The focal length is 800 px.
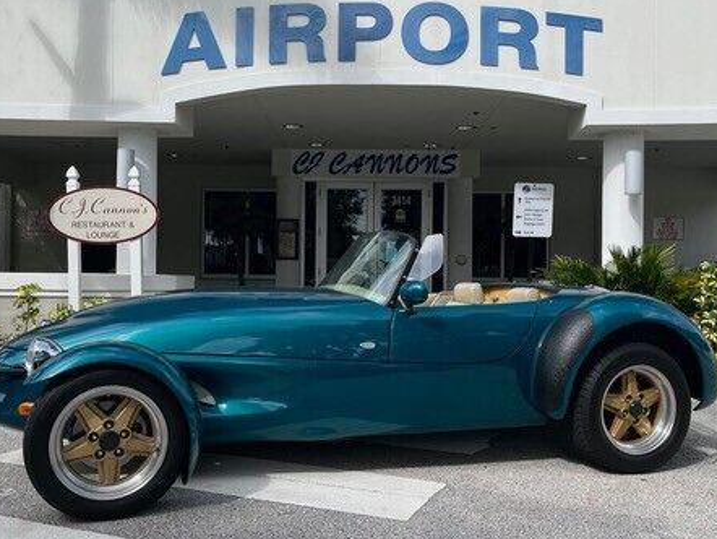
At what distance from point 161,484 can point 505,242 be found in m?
14.2

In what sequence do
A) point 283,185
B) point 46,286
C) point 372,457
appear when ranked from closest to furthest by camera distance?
point 372,457 < point 46,286 < point 283,185

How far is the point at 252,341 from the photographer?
4.23 metres

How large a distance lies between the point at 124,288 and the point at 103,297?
0.30 m

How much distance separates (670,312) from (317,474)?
233cm

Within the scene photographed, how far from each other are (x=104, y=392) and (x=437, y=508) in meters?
1.76

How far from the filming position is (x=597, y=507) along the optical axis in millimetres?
4176

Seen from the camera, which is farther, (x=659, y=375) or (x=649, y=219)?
(x=649, y=219)

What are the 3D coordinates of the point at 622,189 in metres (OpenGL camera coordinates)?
(3.34, 1.02, -10.19)

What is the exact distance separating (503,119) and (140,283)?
5915mm

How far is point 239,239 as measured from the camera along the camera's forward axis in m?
17.5

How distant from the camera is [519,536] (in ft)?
12.3

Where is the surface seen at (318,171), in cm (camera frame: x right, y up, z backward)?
(-75, 185, -1503)

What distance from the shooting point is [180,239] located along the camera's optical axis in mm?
17413

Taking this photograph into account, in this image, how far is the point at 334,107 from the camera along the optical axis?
1114cm

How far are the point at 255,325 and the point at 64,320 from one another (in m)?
1.17

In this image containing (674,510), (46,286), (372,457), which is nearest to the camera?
(674,510)

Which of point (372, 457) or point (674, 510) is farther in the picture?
point (372, 457)

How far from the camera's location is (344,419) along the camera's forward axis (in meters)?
4.37

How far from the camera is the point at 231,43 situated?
9.74m

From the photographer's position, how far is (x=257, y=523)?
3.87 meters

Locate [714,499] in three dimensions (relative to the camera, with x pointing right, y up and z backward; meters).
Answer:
(1.91, -1.23, -4.35)
